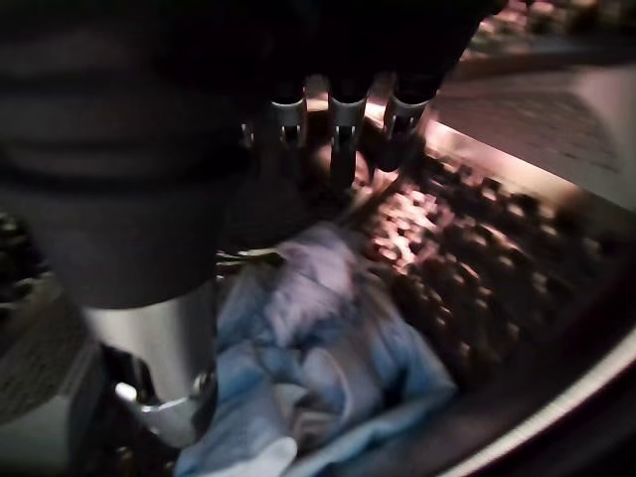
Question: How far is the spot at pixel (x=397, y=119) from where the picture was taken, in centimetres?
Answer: 12.9 cm.

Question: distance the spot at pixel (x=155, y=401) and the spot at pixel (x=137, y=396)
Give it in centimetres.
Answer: 0.5 cm.

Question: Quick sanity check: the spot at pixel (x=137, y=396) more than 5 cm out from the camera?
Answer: Yes.

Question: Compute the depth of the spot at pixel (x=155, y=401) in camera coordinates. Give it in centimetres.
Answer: 8.3 cm.

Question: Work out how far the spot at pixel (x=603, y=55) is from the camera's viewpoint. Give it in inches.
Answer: 6.3 in.

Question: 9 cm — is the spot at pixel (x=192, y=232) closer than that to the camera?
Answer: Yes.

